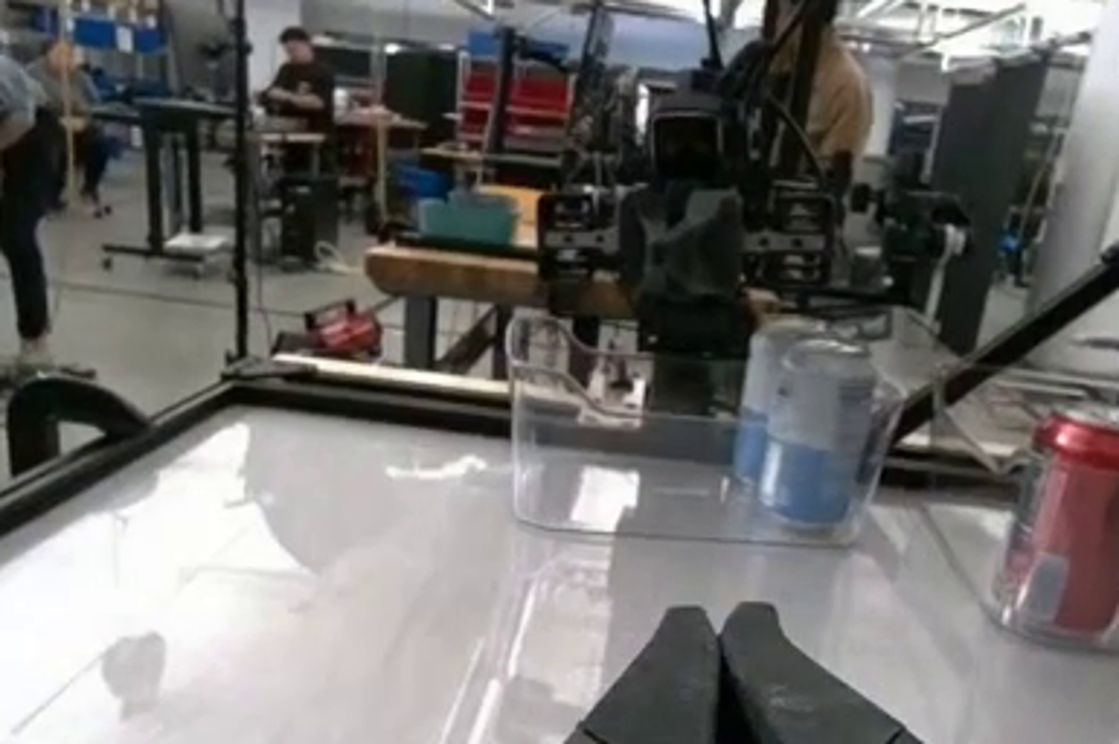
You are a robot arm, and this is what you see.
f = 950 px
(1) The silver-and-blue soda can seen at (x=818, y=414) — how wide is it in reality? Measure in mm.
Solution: 67
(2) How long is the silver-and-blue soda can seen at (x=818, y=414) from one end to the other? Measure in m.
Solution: 0.126
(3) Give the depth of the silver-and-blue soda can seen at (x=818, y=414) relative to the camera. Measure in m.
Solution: 0.616
